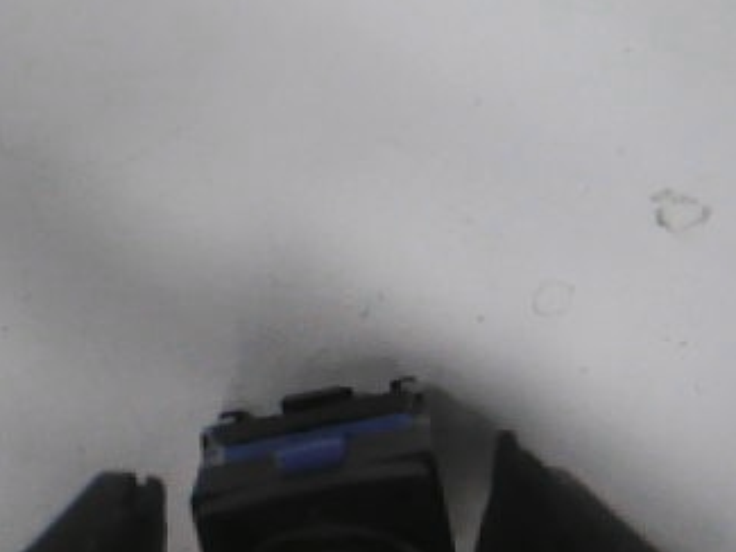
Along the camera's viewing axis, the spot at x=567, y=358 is 0.17 m out.
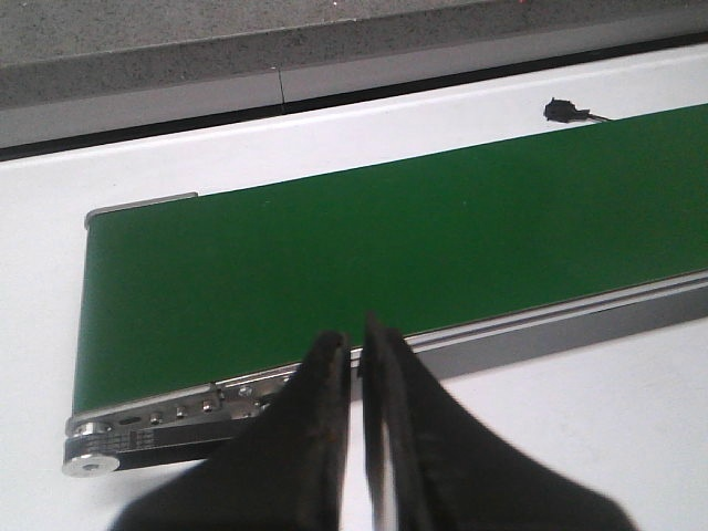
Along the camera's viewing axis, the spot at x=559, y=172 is 0.41 m out.
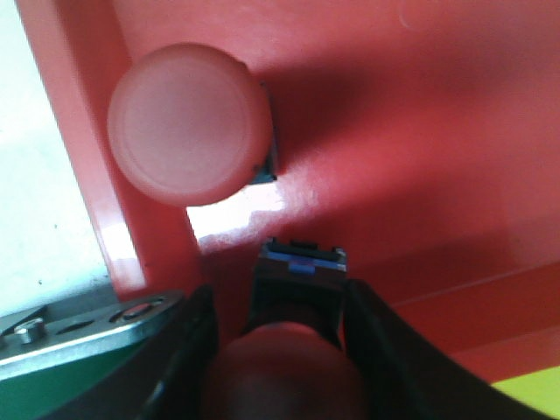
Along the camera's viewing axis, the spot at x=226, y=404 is 0.08 m out.
